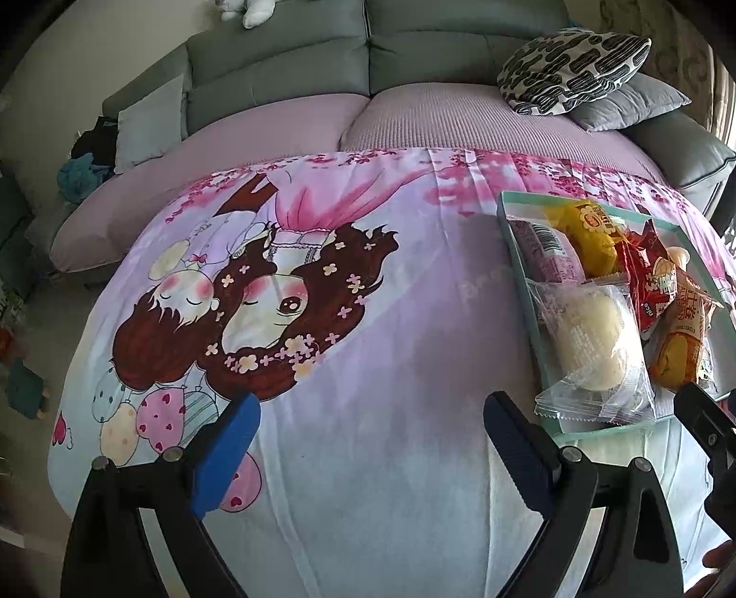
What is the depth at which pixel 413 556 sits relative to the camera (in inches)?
4.58

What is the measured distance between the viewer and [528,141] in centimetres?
40.2

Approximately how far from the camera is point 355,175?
0.363m

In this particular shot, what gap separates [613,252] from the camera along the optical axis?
17.5cm

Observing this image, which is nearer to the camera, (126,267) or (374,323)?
(374,323)

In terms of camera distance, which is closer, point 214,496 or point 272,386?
point 214,496

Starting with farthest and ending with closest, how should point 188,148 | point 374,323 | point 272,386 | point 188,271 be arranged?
point 188,148
point 188,271
point 374,323
point 272,386

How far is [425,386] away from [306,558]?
140 millimetres

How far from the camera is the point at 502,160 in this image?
356 mm

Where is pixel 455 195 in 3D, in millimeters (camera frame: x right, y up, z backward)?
(100, 121, -310)

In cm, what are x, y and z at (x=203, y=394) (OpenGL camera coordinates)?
(-13.3, -7.5, -19.8)

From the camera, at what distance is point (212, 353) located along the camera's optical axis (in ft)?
0.729

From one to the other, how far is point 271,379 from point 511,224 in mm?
232

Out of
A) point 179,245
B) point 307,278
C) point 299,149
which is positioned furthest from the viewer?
point 299,149

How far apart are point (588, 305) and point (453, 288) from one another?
0.371 ft

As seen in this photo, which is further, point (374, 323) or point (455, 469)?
point (374, 323)

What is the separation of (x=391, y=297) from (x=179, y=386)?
0.650 ft

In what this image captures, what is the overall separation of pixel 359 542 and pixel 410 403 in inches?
3.80

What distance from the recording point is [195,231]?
1.072ft

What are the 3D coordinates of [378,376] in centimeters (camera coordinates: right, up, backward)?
(0.7, -5.3, -19.4)

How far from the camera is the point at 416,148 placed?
0.406m

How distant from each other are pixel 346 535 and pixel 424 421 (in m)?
0.089

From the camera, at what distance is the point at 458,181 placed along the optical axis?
0.325 metres
